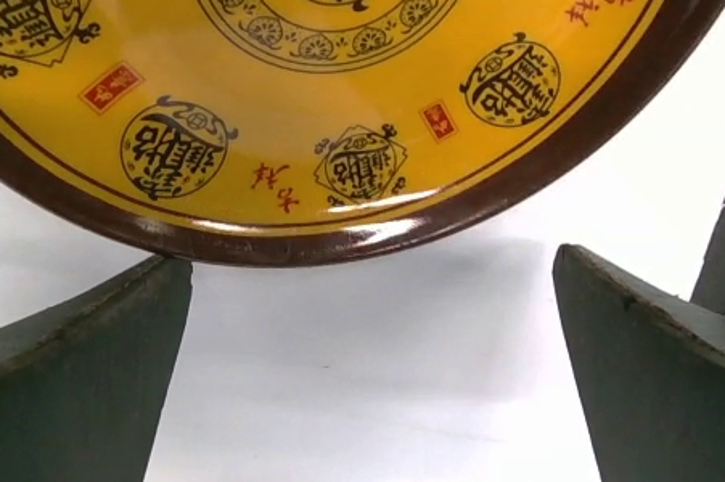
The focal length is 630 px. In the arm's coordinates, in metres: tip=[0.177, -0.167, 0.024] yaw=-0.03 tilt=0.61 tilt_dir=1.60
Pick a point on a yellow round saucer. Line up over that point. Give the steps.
Yellow round saucer: at (357, 85)
Going straight down, the gripper lands at: (370, 257)
Error right in the picture: about -0.002 m
Error up in the picture: about 0.041 m
Picture right, in the arm's axes = (cos(yaw), sin(yaw)) = (cos(-0.03), sin(-0.03)) = (1.000, -0.030)
Picture up, in the arm's axes = (-sin(yaw), cos(yaw)) = (0.030, 1.000)
Move = error right * picture right + error up * picture up = -0.002 * (1.000, -0.030) + 0.041 * (0.030, 1.000) = (-0.001, 0.041) m
Target = tip + move = (0.177, -0.167) + (-0.001, 0.041) = (0.176, -0.126) m
Length of the move = sqrt((-0.001)^2 + 0.041^2) = 0.041 m
Already lined up (within 0.02 m)? 0.041 >= 0.02, so no
